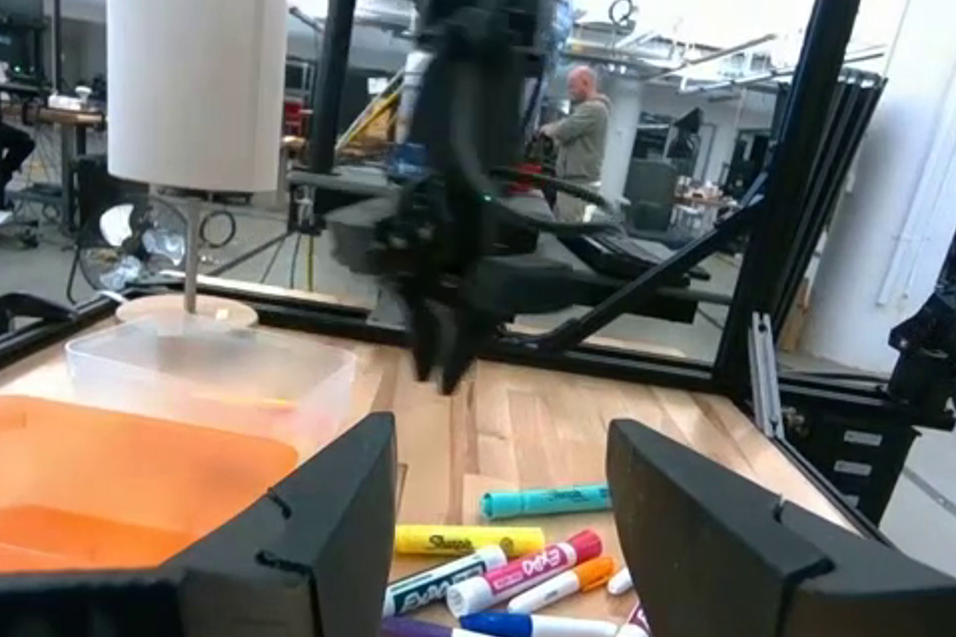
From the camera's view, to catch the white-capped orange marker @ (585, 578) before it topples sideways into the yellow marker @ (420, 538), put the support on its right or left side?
Left
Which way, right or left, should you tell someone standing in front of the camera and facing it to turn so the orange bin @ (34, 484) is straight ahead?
Right
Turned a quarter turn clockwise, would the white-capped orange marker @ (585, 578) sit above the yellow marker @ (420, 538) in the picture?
No
